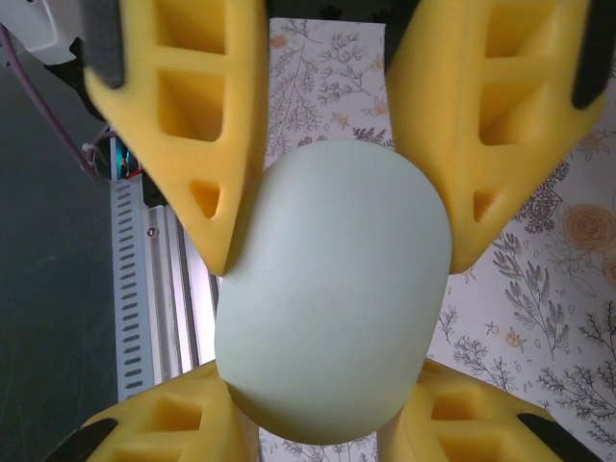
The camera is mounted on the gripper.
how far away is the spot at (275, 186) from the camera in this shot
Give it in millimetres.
Roughly 66 millimetres.

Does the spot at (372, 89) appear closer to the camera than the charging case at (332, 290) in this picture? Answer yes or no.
No.

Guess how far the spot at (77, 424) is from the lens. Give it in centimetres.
Roughly 35.5 centimetres.

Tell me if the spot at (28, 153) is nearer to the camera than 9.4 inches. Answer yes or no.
No.

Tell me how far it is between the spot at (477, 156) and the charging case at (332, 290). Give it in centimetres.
Roughly 3.3 centimetres.

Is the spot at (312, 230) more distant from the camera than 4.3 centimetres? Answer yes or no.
Yes.

